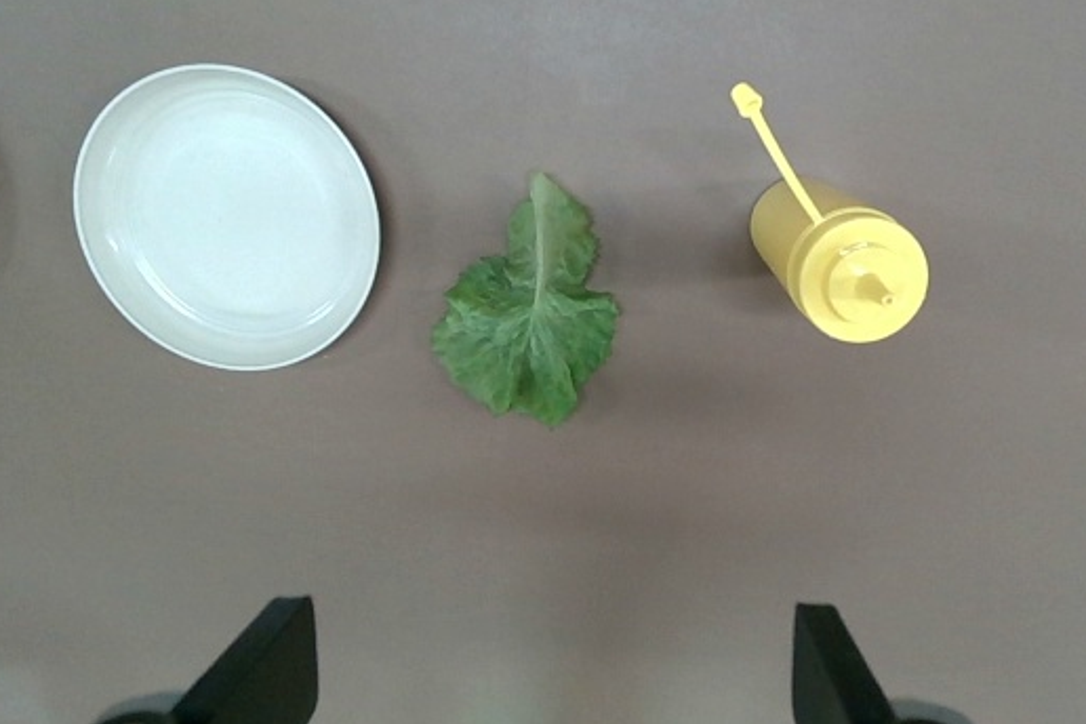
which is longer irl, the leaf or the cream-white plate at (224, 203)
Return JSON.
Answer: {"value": "cream-white plate"}
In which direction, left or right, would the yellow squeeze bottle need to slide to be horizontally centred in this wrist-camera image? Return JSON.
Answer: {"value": "left"}
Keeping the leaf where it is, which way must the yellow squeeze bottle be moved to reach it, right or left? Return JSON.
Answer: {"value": "left"}
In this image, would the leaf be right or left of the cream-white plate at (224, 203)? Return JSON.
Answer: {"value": "right"}
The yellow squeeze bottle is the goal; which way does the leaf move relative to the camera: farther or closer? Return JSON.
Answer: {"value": "closer"}
